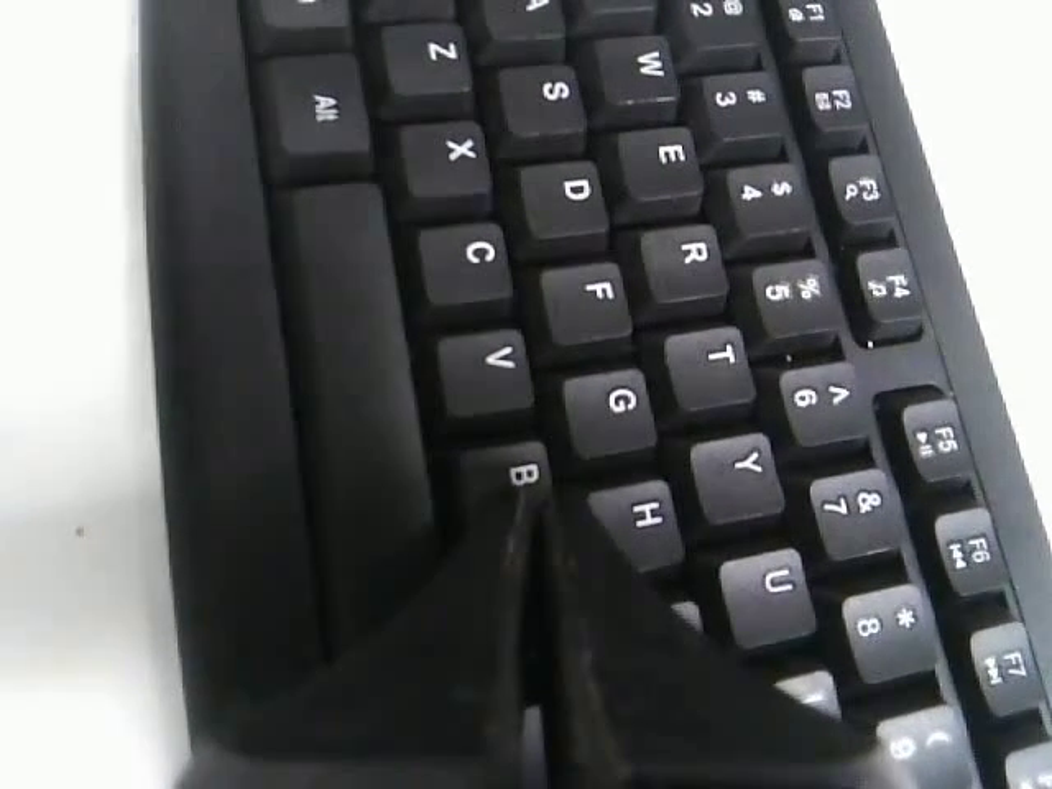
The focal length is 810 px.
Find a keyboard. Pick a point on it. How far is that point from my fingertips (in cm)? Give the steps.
Where the fingertips would meet: at (535, 589), depth ≈ 12.0 cm
Keyboard: at (600, 262), depth ≈ 13.9 cm
Forward = object depth − fingertip depth = 13.9 − 12.0 = 1.9 cm
Right of the fingertips ≈ 1.2 cm
Down from the fingertips ≈ -5.1 cm
Total distance = √(forward² + right² + down²) = √(1.9² + 1.2² + (-5.1)²) = 5.6 cm
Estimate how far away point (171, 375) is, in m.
0.130
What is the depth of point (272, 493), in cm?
12.4
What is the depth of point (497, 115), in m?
0.143
